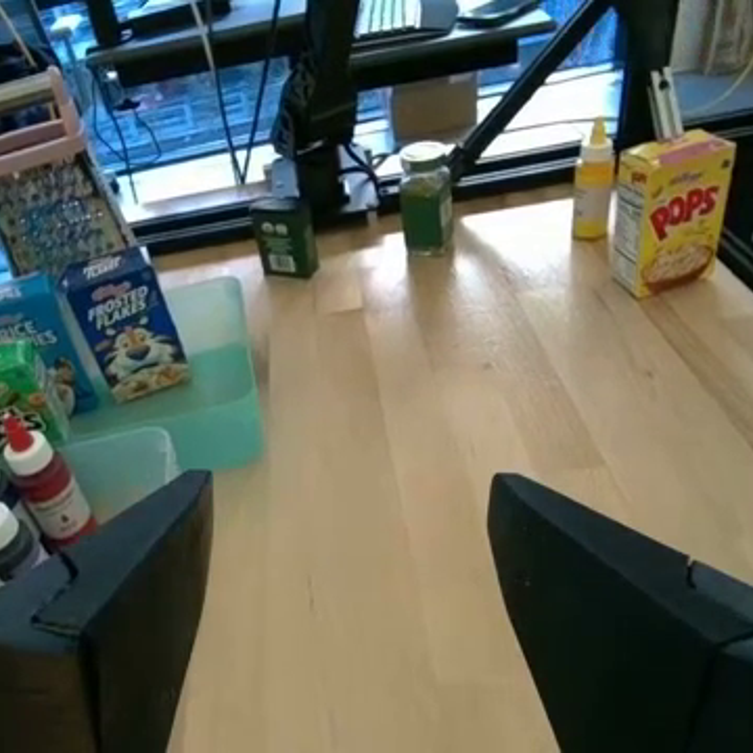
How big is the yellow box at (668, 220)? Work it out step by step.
Actual size: about 13.0 cm
Edges: (660, 292), (679, 136)
Size in the image = sqrt((679 - 660)^2 + (292 - 136)^2) = 157 px
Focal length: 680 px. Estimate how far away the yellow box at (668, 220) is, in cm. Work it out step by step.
Distance = focal length * actual size / size in the image = 680 * 13.0 / 157 = 56.3 cm
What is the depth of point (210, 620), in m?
0.42
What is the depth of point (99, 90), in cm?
124.4
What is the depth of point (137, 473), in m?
0.50
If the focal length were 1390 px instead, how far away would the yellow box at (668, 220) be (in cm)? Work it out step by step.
Distance = focal length * actual size / size in the image = 1390 * 13.0 / 157 = 115.1 cm
